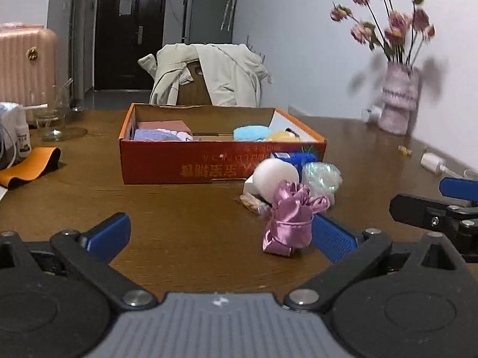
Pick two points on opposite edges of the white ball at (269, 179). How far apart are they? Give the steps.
Physical size ≈ 5.8 cm
Edge pixels: (256, 190), (290, 164)
Size in the image = sqrt((290 - 256)^2 + (190 - 164)^2) = 43 px
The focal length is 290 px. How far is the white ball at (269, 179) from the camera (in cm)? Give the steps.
Depth = focal length * physical size / size in the image = 290 * 5.8 / 43 = 39.1 cm
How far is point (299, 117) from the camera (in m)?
0.894
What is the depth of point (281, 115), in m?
0.622
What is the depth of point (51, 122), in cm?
52.7
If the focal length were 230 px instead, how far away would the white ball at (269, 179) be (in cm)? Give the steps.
Depth = focal length * physical size / size in the image = 230 * 5.8 / 43 = 31.0 cm
